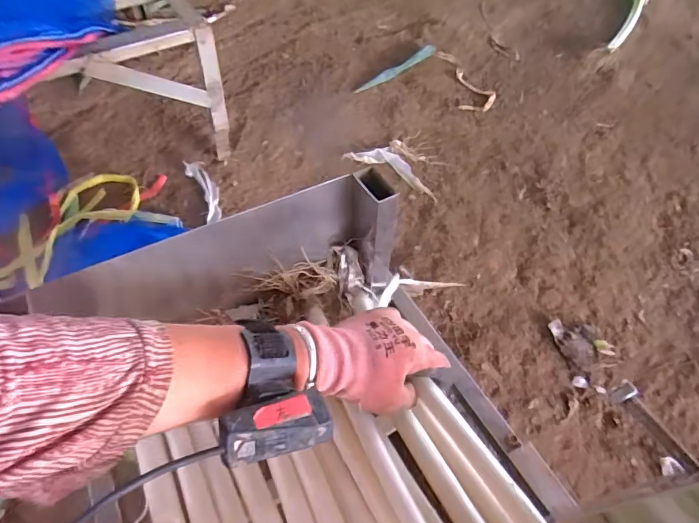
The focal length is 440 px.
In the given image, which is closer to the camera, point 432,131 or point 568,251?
point 568,251

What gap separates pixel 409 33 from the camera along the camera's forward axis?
1.117 meters

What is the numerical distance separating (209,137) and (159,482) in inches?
27.61

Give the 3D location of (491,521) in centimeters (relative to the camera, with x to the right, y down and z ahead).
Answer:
(10.8, 19.9, 33.7)

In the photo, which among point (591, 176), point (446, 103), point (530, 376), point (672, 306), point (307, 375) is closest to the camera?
point (307, 375)

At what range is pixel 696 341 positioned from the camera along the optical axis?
2.231 ft

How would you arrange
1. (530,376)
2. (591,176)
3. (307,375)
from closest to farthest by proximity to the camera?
(307,375)
(530,376)
(591,176)

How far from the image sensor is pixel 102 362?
0.242m

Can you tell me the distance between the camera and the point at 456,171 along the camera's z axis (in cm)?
87.3

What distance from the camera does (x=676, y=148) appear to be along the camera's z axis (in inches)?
36.42

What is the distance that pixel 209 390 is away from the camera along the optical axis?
28.1 cm

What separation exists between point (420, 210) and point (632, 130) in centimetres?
54.3

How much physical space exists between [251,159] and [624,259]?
27.69 inches

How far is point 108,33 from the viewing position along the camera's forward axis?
0.629m

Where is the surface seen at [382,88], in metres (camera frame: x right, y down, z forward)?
(0.076, -0.397, 1.014)

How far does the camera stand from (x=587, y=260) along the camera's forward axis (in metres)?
0.756

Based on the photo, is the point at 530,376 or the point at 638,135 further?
the point at 638,135

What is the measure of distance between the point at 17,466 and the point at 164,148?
78.1cm

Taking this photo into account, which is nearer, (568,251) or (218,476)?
(218,476)

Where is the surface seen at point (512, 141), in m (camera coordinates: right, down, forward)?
(0.342, -0.252, 0.927)

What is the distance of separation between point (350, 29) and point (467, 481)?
1119 mm

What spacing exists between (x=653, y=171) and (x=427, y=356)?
2.605ft

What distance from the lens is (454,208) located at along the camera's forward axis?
80.4 centimetres
